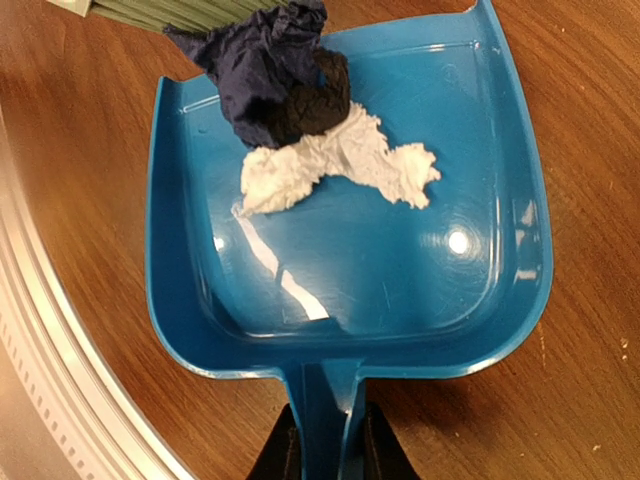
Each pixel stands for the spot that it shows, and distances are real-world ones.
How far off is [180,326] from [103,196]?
8.6cm

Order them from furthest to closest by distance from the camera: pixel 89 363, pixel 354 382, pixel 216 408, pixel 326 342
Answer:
pixel 89 363, pixel 216 408, pixel 326 342, pixel 354 382

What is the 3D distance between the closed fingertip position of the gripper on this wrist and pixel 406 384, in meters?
0.028

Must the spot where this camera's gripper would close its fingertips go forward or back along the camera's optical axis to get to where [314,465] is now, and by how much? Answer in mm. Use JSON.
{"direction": "back", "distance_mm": 17}

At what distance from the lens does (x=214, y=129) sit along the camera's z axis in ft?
0.381

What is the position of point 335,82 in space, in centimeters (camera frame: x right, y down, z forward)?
(0.3, -4.4, 9.0)

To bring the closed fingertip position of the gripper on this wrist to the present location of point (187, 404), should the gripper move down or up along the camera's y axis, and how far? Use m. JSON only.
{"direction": "down", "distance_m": 0.019}

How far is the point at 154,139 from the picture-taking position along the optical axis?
110 millimetres

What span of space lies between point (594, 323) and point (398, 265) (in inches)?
2.81

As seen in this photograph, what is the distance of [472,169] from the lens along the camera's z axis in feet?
0.304

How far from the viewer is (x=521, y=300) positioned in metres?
0.074

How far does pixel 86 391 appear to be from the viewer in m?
0.151

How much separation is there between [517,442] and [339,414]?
0.235ft

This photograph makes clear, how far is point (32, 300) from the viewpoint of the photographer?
0.537ft

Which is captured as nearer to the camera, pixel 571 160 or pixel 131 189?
pixel 571 160

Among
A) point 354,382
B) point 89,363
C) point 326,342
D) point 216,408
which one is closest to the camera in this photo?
point 354,382

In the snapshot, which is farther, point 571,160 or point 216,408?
point 216,408

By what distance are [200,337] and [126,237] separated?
0.066 metres

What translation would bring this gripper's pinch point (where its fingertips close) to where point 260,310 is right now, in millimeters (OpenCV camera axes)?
(-23, -31, 17)

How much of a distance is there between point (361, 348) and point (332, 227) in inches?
1.47

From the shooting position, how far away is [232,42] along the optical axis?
84 millimetres

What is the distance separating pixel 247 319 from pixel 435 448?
8.1cm

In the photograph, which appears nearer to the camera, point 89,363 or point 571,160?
point 571,160

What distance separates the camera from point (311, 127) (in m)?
0.093

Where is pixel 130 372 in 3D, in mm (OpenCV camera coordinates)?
(-95, 66, 138)

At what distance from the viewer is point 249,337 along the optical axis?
109 mm

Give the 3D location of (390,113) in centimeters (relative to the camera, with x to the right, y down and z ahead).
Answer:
(2.0, -3.8, 9.8)
